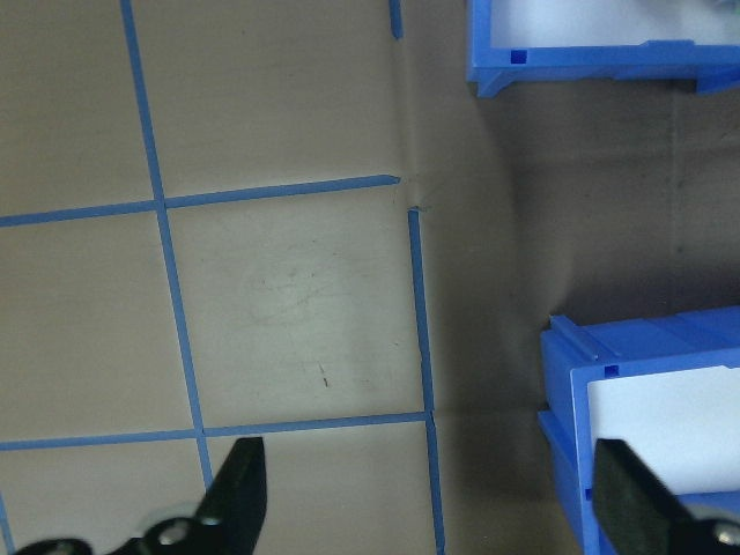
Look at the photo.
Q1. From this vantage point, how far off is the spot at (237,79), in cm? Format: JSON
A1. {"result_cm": 48.7}

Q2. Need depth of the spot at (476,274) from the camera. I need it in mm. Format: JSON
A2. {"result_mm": 510}

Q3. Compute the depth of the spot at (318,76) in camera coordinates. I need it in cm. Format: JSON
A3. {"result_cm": 48.3}

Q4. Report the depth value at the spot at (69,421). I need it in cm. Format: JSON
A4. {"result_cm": 56.1}

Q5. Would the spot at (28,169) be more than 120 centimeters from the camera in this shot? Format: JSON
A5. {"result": false}

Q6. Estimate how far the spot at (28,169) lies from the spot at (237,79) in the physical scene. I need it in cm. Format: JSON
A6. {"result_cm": 22.3}

